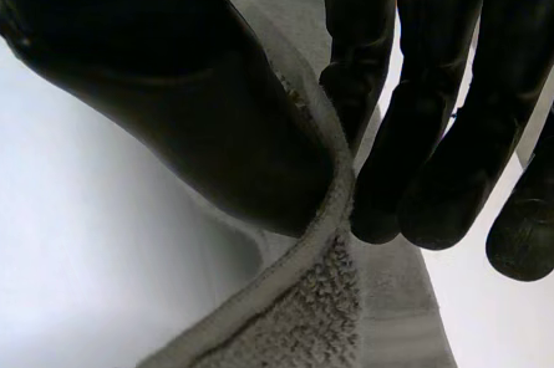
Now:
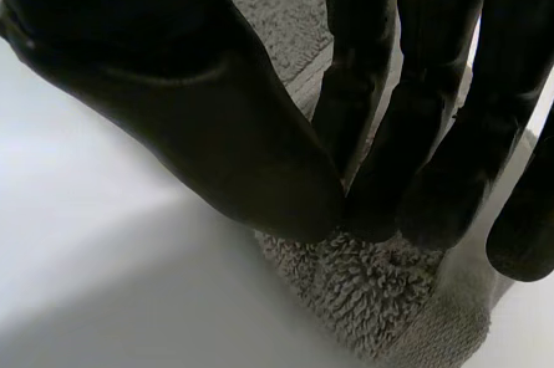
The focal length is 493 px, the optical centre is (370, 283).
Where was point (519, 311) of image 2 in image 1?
out of view
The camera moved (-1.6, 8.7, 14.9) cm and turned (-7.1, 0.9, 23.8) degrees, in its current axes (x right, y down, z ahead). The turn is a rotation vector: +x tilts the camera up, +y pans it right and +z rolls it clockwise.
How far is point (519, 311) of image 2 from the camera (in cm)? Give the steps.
Same point in image 1: out of view, so can't triangulate
Estimated depth: about 19.9 cm
